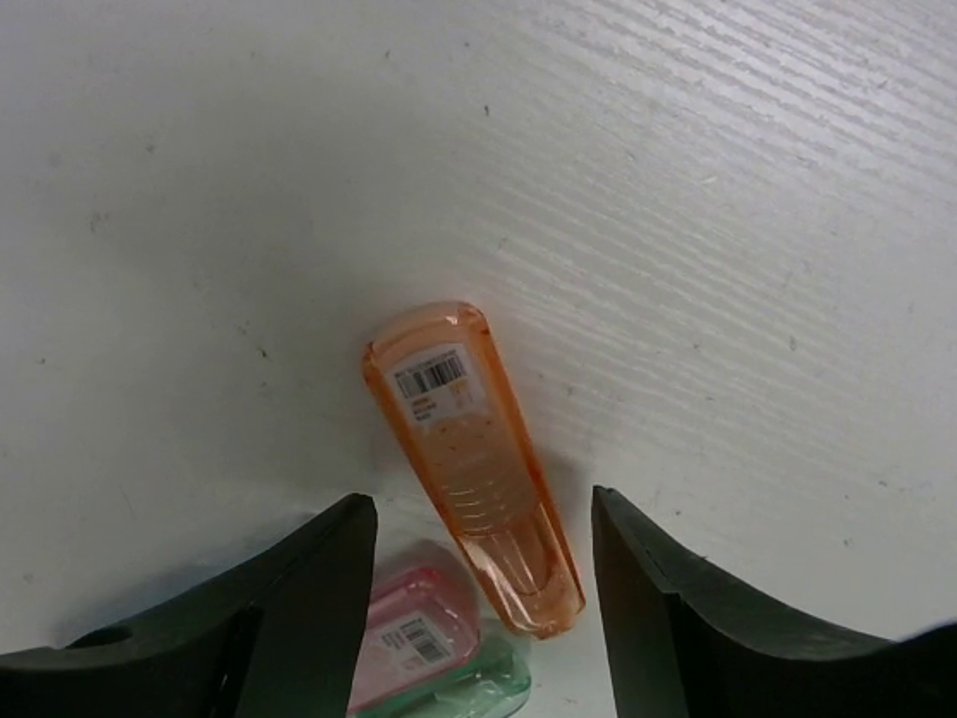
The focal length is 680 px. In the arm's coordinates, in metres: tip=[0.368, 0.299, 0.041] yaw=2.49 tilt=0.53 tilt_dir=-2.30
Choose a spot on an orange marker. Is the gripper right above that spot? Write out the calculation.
Orange marker: pixel (475, 464)
Spot straight below the gripper: (483, 505)
Offset right in the image ≈ -0.001 m
Offset up in the image ≈ 0.010 m
Image right, in the arm's axes = (cos(yaw), sin(yaw)) = (cos(2.49), sin(2.49)) = (-0.795, 0.606)
Image up, in the arm's axes = (-sin(yaw), cos(yaw)) = (-0.606, -0.795)
Move = offset right × image right + offset up × image up = -0.001 × (-0.795, 0.606) + 0.010 × (-0.606, -0.795) = (-0.005, -0.009) m
New position = tip + move = (0.368, 0.299) + (-0.005, -0.009) = (0.363, 0.290) m
Length of the move = √((-0.005)² + (-0.009)²) = 0.010 m
Lined up (within 0.02 m)? 0.010 < 0.02, so yes
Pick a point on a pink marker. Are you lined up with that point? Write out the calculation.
Pink marker: pixel (406, 638)
Spot straight below the gripper: (483, 505)
Offset right in the image ≈ -0.019 m
Offset up in the image ≈ -0.035 m
Image right, in the arm's axes = (cos(yaw), sin(yaw)) = (cos(2.49), sin(2.49)) = (-0.795, 0.606)
Image up, in the arm's axes = (-sin(yaw), cos(yaw)) = (-0.606, -0.795)
Move = offset right × image right + offset up × image up = -0.019 × (-0.795, 0.606) + (-0.035) × (-0.606, -0.795) = (0.036, 0.016) m
New position = tip + move = (0.368, 0.299) + (0.036, 0.016) = (0.404, 0.315) m
Length of the move = √(0.036² + 0.016²) = 0.039 m
Lined up (within 0.02 m)? 0.039 ≥ 0.02, so no
